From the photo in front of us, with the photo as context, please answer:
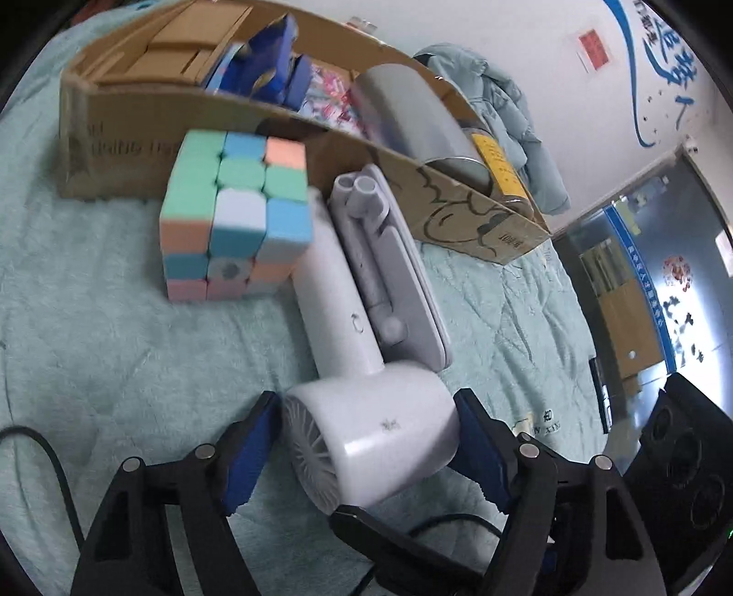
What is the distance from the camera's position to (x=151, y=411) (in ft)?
0.33

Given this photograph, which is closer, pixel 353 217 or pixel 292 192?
pixel 292 192

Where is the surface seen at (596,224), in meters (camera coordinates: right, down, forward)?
(2.403, -0.954, 2.088)

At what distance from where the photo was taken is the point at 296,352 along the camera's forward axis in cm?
15.2

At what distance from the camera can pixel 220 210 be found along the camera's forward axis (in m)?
0.09

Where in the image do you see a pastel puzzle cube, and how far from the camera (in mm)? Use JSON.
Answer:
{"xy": [233, 220], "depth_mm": 94}

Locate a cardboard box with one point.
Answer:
(137, 133)

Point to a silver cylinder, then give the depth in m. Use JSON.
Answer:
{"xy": [407, 119], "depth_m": 0.193}

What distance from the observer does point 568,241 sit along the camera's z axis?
94.56 inches

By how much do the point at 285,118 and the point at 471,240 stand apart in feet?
0.74

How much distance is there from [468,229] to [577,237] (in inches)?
120.75

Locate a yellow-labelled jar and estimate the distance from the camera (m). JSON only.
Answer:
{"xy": [499, 160], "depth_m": 0.247}

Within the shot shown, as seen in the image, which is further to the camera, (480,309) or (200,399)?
(480,309)

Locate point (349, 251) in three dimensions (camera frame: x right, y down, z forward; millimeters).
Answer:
(-9, -35, 148)

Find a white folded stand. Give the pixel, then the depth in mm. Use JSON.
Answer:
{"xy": [390, 274], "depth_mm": 137}

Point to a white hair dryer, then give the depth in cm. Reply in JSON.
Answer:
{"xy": [366, 412], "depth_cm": 10.0}

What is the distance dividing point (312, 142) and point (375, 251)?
0.07 metres

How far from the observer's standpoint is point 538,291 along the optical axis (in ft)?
1.34

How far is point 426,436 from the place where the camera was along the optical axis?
0.10 meters

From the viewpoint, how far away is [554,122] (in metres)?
1.07

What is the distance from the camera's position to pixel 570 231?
2339 mm

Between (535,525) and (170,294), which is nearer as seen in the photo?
(535,525)

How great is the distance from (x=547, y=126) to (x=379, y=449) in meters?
1.86
